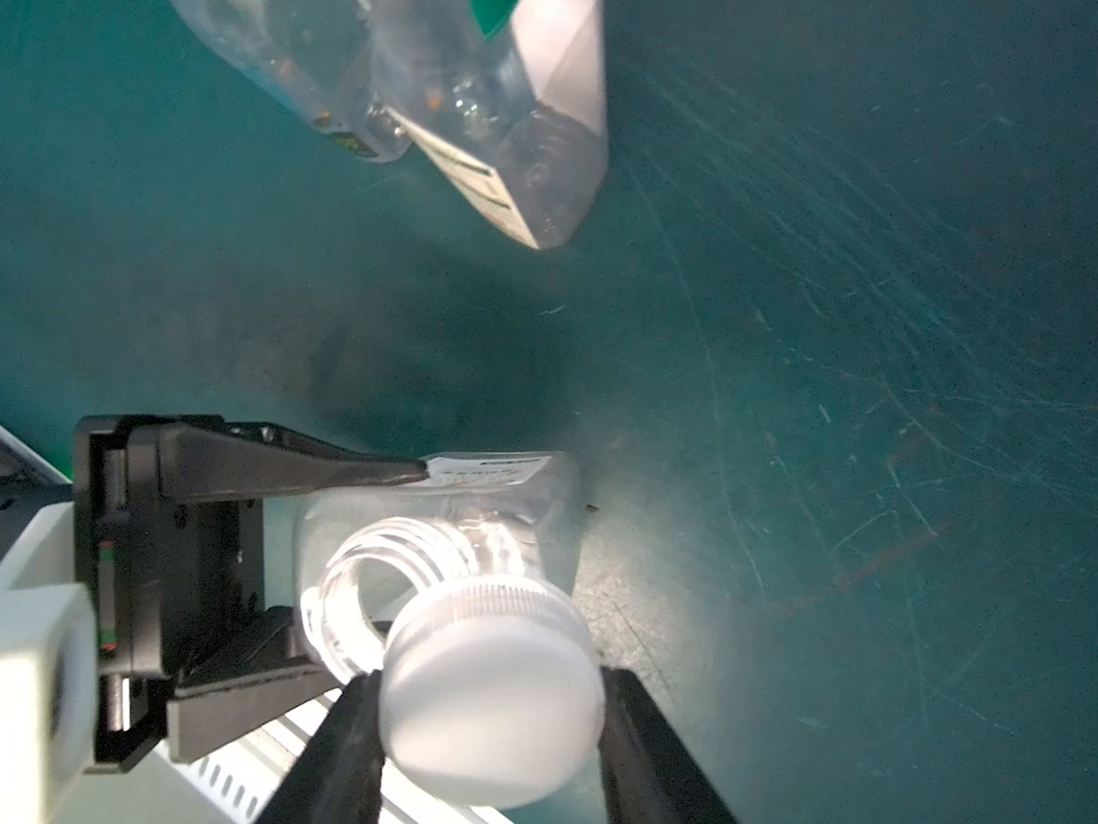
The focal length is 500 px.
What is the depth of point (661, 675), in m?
0.266
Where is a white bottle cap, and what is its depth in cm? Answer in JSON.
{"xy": [492, 684], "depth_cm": 7.7}
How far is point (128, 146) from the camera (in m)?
0.339
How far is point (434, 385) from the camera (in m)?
0.290
